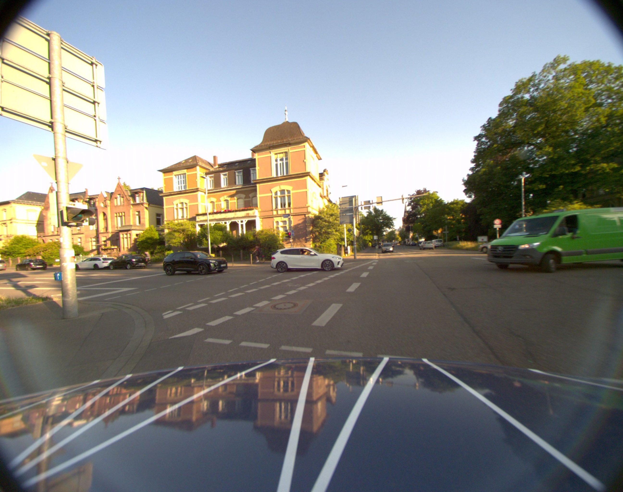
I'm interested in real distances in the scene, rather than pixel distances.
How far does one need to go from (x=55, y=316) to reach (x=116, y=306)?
1301 millimetres

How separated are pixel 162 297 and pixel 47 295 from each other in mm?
6908

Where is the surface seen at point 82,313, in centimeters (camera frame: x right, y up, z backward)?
(-687, -194, -652)

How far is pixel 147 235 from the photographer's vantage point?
3470 centimetres

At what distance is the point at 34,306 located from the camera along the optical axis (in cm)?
695

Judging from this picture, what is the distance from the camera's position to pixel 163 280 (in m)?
12.8

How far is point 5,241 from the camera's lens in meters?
45.6

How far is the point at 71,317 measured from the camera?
5384 millimetres

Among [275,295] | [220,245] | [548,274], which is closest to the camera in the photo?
[275,295]

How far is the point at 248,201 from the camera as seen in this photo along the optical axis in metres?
32.0

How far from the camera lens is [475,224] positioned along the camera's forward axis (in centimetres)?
4858

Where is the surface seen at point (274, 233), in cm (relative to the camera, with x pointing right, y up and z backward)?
(-480, 192, -2773)

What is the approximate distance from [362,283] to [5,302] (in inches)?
529

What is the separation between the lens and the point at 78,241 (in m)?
42.4

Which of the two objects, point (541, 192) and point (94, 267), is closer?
point (94, 267)

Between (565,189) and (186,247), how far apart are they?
52.9m

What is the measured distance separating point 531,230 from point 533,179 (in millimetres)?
36270

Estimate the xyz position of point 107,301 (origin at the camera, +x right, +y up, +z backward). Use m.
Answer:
(-7.61, -1.96, -8.11)

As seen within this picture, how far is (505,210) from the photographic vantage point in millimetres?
39019

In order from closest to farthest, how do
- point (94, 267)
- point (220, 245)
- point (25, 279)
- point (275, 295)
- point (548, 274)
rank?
point (275, 295)
point (548, 274)
point (25, 279)
point (94, 267)
point (220, 245)

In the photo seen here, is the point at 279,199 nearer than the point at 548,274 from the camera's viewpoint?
No

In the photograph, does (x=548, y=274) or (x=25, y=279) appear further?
(x=25, y=279)

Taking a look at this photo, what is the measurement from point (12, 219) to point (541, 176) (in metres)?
98.5
